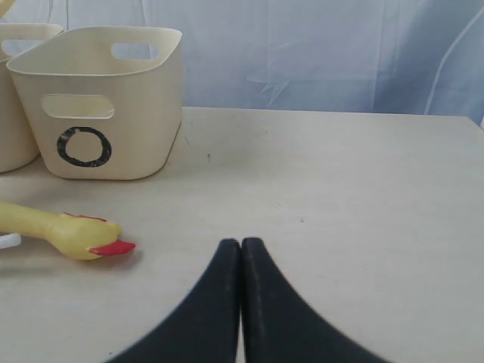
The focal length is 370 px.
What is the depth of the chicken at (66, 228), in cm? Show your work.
Physical span: about 3.8 cm
Edges: (63, 253), (69, 214)
Span in pixels = sqrt((69 - 63)^2 + (253 - 214)^2) = 39 px
Distance from the camera = focal length * physical span / span in pixels = 370 * 3.8 / 39 = 36.1 cm
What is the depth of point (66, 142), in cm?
45.3
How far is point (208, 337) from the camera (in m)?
0.066
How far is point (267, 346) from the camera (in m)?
0.062
